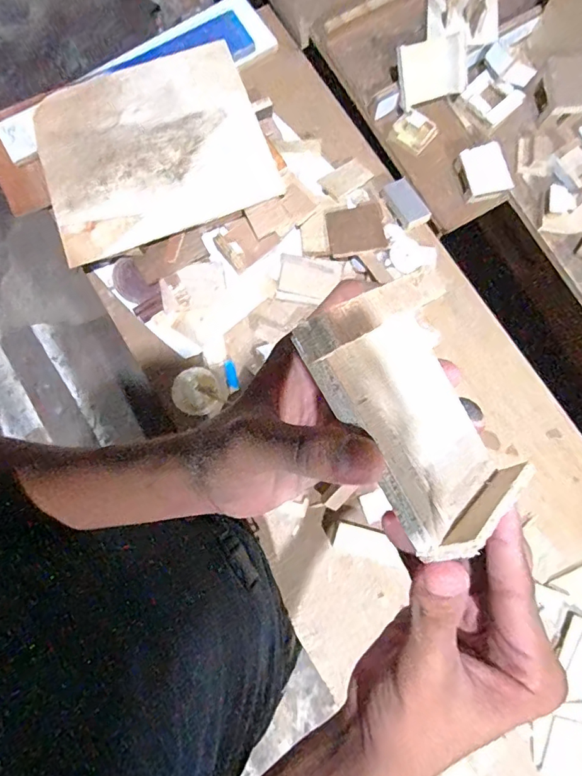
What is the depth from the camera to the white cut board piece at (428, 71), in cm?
76.6
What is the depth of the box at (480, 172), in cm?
77.0
